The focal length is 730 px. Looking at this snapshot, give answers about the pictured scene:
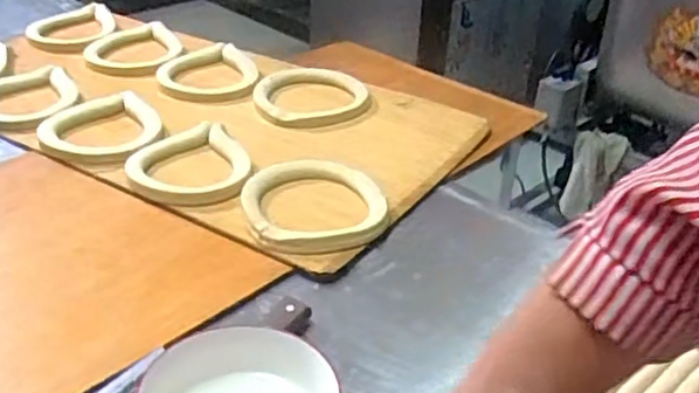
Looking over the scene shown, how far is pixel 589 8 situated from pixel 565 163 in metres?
0.58

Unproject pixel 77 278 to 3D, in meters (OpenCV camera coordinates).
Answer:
(-0.266, 0.081, 0.712)

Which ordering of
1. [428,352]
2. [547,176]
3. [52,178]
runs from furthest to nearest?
[547,176]
[52,178]
[428,352]

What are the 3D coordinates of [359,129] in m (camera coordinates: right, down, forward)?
(0.013, -0.091, 0.986)

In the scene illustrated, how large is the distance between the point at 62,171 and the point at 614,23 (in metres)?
1.48

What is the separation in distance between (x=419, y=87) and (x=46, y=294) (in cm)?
61.0

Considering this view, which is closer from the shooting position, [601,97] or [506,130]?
[506,130]

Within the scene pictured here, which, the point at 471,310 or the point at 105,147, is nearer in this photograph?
the point at 471,310

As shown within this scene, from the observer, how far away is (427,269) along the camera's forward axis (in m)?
0.75

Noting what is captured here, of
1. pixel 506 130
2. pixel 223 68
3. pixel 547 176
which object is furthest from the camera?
pixel 547 176

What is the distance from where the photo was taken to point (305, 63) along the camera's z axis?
1156 mm

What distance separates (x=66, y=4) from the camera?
4.877 feet

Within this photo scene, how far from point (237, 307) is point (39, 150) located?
40.4 cm

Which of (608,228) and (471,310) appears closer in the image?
(608,228)

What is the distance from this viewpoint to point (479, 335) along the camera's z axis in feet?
2.20

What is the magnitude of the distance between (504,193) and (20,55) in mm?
1580

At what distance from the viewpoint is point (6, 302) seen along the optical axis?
0.68 meters

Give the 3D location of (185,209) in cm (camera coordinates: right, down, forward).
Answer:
(-18.0, 1.5, 80.1)

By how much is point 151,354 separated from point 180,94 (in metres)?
0.53

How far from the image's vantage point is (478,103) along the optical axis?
1.06 m

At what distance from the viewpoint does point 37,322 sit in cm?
65.7

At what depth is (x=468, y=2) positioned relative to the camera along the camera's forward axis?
7.471 feet

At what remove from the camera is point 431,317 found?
0.69 m
